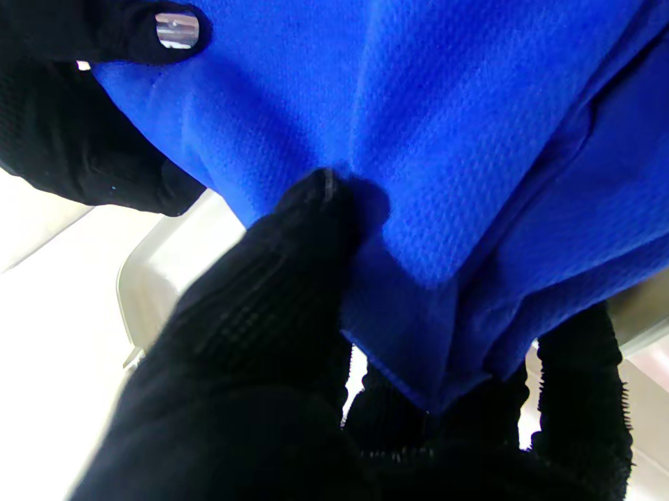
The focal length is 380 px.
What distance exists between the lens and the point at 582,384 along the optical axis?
99mm

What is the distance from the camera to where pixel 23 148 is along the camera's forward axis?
0.153m

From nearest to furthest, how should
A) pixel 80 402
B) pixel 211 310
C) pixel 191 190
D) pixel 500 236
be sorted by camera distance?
pixel 211 310, pixel 500 236, pixel 191 190, pixel 80 402

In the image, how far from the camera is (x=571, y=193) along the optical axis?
0.081 metres

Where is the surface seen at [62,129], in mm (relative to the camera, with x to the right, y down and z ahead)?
(-106, -47, 153)

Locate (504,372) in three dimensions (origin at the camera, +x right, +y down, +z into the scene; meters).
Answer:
(0.047, 0.034, 0.102)

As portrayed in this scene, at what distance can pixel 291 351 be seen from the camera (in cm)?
6.5

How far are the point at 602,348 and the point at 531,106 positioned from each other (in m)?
0.072

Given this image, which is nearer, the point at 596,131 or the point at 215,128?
the point at 596,131

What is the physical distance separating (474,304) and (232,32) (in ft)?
0.422

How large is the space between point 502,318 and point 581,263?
0.022 m

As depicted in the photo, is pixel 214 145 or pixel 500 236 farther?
pixel 214 145

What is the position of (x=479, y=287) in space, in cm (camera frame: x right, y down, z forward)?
(3.5, 0.9, 8.9)

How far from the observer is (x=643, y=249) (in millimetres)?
84

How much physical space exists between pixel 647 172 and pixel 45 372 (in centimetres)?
40.0

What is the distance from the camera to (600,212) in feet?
0.257

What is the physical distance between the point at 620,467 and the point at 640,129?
0.260 feet

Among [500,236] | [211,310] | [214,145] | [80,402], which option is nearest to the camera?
[211,310]

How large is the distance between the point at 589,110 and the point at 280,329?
0.078 metres

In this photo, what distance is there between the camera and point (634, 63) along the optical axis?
0.077 m

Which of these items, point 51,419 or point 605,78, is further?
point 51,419

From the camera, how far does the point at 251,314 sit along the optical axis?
6.4cm

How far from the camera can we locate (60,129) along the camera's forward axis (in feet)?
0.501
